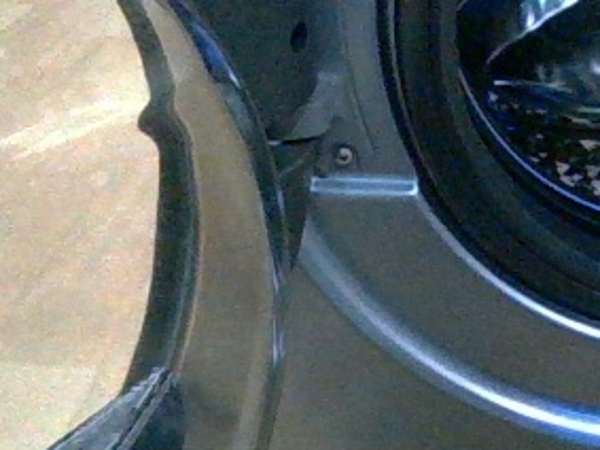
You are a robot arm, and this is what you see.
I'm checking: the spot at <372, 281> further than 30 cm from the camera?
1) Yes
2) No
1
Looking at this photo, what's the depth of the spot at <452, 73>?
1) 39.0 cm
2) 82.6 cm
1
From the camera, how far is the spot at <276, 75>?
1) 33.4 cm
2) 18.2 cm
1
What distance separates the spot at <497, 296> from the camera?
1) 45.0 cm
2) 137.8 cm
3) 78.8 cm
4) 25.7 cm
1
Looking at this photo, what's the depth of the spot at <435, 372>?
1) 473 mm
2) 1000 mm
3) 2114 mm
1
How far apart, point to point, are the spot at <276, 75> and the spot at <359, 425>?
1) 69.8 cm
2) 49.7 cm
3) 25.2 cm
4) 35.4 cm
3
